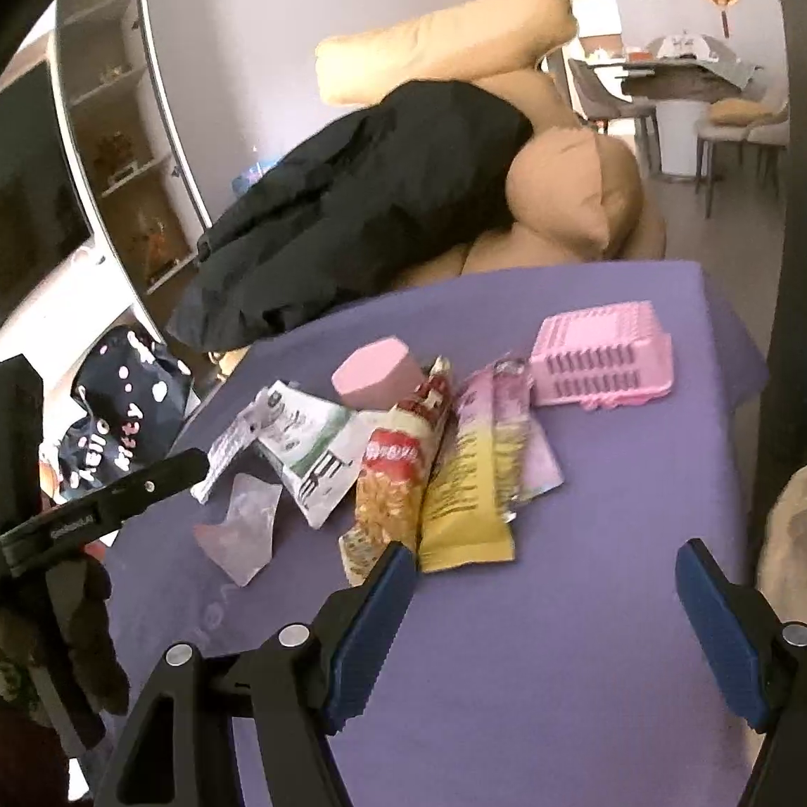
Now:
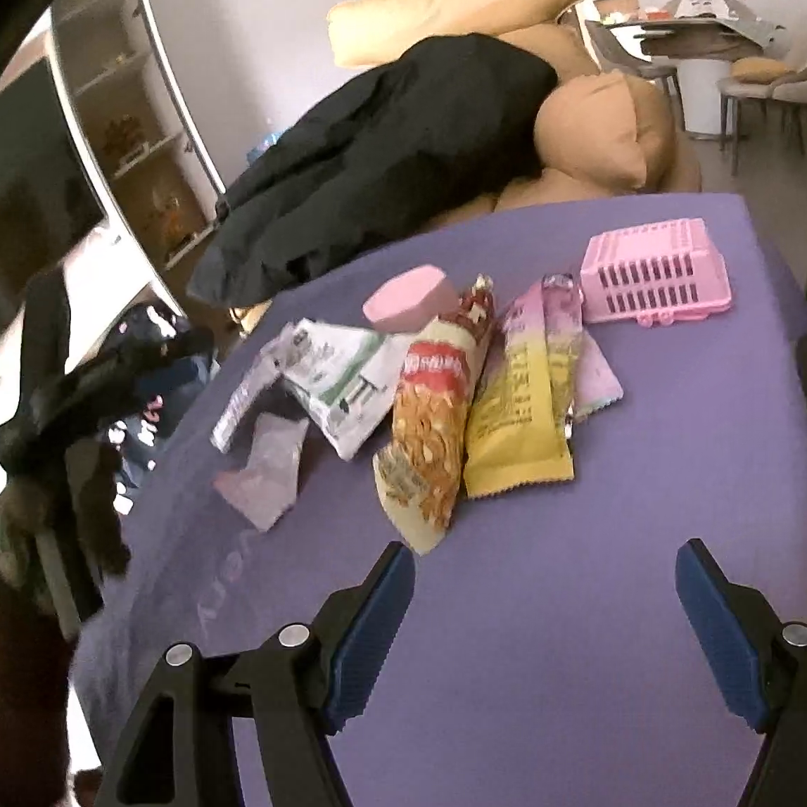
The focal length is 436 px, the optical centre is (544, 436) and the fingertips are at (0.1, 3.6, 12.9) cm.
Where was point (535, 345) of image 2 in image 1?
[483, 435]
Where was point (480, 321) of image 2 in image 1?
[436, 407]
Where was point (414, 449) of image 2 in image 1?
[373, 532]
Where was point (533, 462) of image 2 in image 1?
[478, 544]
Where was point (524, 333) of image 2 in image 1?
[474, 423]
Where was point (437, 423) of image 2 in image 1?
[394, 509]
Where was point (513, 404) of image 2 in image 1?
[462, 491]
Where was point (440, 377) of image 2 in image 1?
[397, 466]
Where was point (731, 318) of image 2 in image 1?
[671, 401]
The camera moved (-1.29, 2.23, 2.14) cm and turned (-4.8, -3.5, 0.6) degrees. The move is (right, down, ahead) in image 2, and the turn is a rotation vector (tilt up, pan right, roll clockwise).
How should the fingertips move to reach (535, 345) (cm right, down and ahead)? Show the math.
Same point in image 1: (483, 435)
Lens distortion: small
With the camera's turn undone = (483, 435) rotated by (4.8, 3.5, -0.6) degrees = (510, 399)
Parallax in y = 399 - 345 = 54 px
Pixels from centre = 399 - 436 = -37 px
Depth = (focal length * move down - pixels from centre * move ahead) / parallax = (436 * 2.23 - (-37) * 2.14) / 54 = (972.28 - (-79.18)) / 54 = 1051.46 / 54 = 19.5 cm
Right of the camera = (x - centre x) * depth / focal length = (535 - 544) * 19.5 / 436 = -0.4 cm
Down from the camera = (y - centre y) * depth / focal length = (345 - 436) * 19.5 / 436 = -4.1 cm
Offset = (right, down, depth) - fingertips = (-0.4, -4.1, 19.5) - (0.1, 3.6, 12.9) = (-0.5, -7.7, 6.6) cm
Is that point where the fingertips would close? no
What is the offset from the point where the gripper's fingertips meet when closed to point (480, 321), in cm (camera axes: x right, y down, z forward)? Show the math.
Same point in image 1: (436, 407)
Lens distortion: small
With the camera's turn undone = (436, 407) rotated by (4.8, 3.5, -0.6) degrees = (463, 372)
Parallax in y = 372 - 321 = 51 px
Pixels from centre = 372 - 436 = -64 px
Depth = (focal length * move down - pixels from centre * move ahead) / parallax = (436 * 2.23 - (-64) * 2.14) / 51 = (972.28 - (-136.96)) / 51 = 1109.24 / 51 = 21.7 cm
Right of the camera: about -3.3 cm
Down from the camera: about -5.9 cm
Offset = (right, down, depth) - fingertips = (-3.3, -5.9, 21.7) - (0.1, 3.6, 12.9) = (-3.4, -9.5, 8.8) cm
Is that point where the fingertips would close? no
